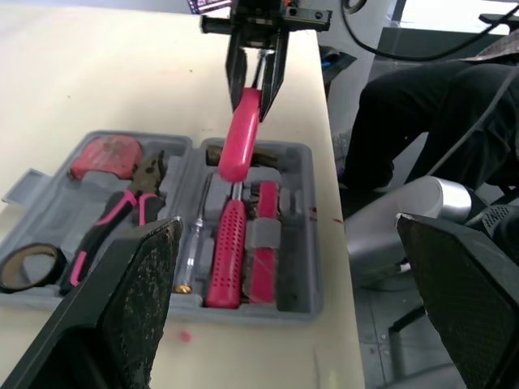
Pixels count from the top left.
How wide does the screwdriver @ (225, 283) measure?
2.2 cm.
